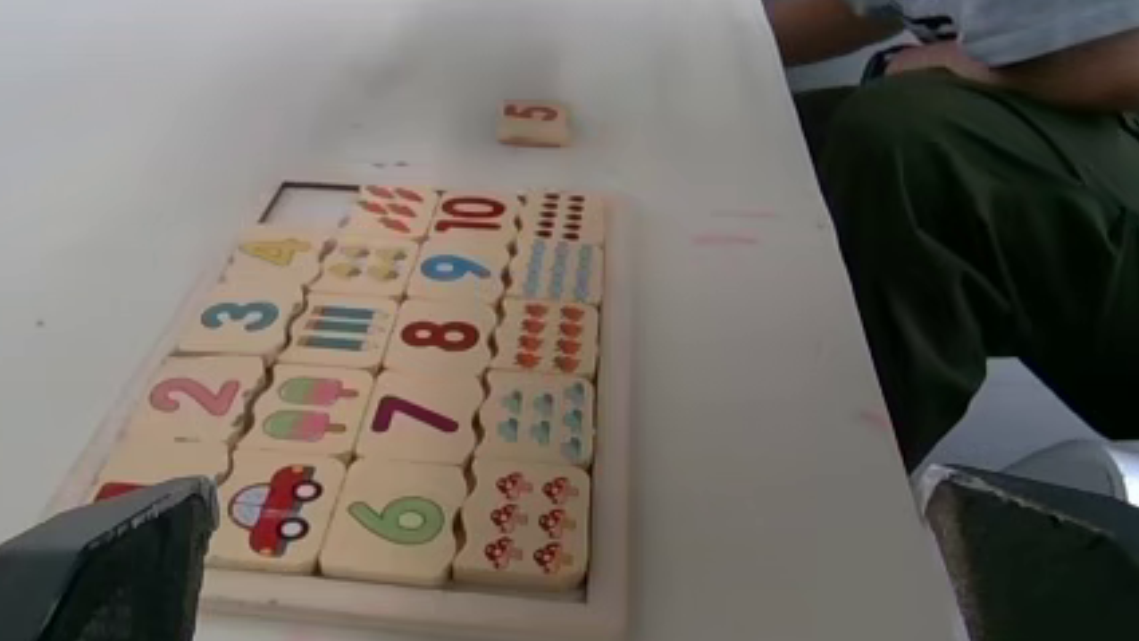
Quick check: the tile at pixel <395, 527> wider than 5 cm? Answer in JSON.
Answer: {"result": false}
